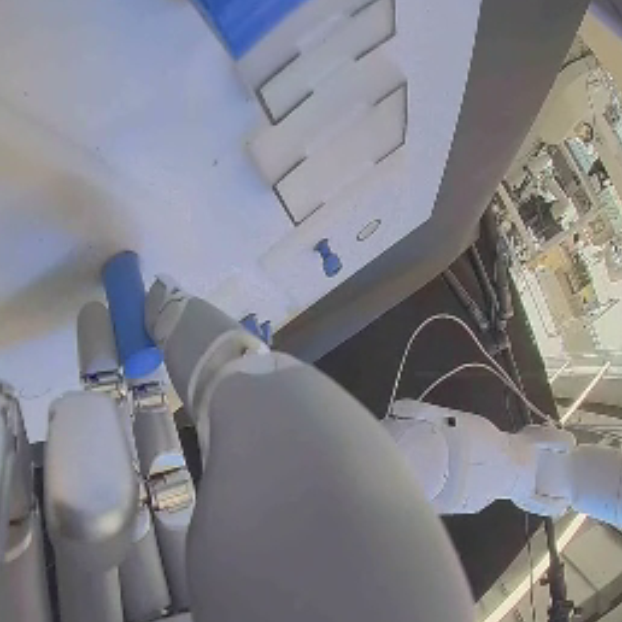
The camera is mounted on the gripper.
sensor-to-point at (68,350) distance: 15.7 cm.
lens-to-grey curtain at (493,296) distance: No grey curtain in this image.
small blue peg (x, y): (124,312)
